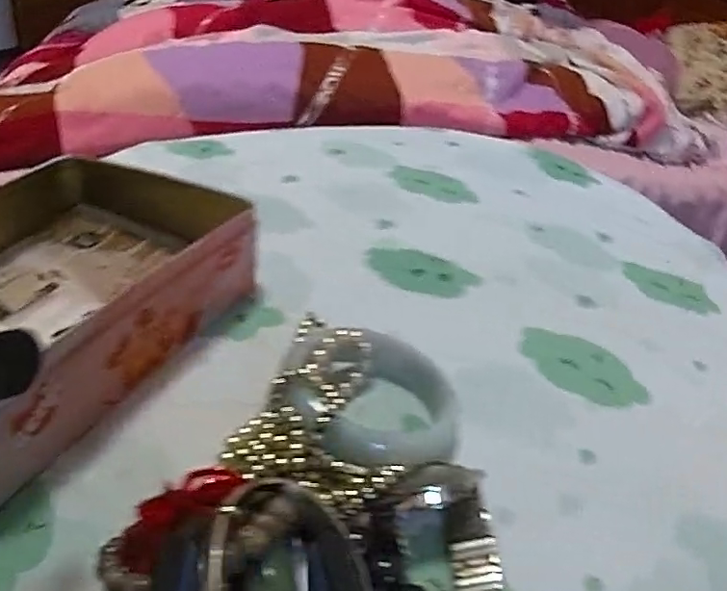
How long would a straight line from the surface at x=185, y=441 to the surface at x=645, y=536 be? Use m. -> ~0.186 m
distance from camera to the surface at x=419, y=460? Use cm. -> ~20.6 cm
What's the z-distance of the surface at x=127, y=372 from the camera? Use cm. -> ~22.9 cm
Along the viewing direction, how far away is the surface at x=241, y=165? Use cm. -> ~44.2 cm
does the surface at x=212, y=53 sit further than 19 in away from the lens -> yes
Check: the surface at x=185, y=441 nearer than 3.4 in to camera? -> no
